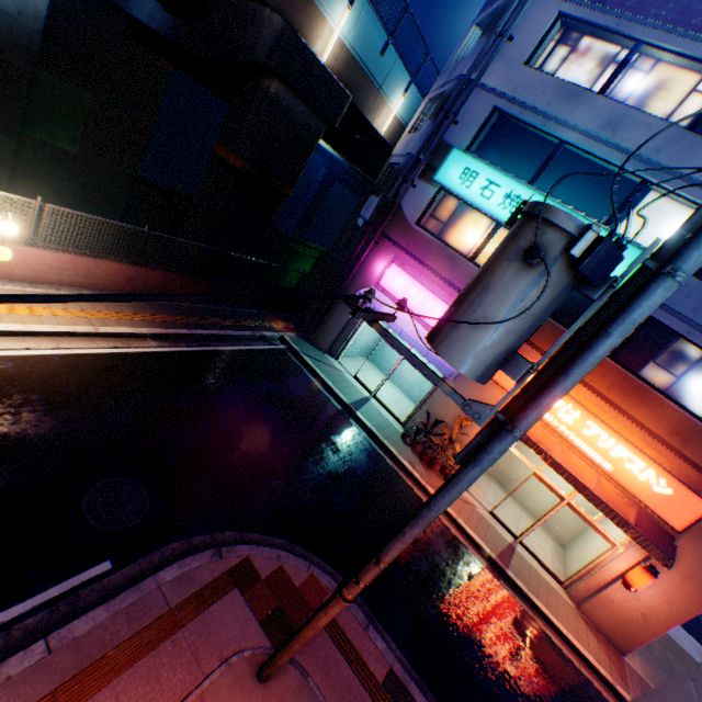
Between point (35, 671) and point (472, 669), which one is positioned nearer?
point (35, 671)

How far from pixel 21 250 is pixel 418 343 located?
464 inches

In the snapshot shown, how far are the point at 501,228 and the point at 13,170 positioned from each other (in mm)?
23179

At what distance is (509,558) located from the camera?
11508 mm

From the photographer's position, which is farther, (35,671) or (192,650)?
(192,650)

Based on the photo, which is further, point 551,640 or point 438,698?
point 551,640

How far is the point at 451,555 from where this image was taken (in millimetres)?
10336

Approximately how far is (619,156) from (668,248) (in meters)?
10.6

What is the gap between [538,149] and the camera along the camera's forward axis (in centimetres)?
1220

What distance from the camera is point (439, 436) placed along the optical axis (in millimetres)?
13844

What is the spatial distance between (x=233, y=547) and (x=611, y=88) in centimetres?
1654

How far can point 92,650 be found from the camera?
4539 mm

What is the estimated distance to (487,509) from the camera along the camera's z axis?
13266mm

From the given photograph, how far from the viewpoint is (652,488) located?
34.2 feet

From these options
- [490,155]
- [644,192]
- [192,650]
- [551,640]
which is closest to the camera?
[192,650]

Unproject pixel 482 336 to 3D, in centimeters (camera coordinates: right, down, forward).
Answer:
(122, -14, 326)

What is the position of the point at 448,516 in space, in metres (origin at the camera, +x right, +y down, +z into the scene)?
(3.25, 5.52, 11.73)

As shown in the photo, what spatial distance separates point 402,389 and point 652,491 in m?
10.0

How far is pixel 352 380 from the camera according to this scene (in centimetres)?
1565

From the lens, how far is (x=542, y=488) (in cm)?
1479

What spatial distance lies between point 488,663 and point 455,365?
344 inches

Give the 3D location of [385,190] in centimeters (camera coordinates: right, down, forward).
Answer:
(145, -676, 1477)

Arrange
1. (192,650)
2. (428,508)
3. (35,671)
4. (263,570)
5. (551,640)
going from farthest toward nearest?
(551,640) → (263,570) → (192,650) → (35,671) → (428,508)
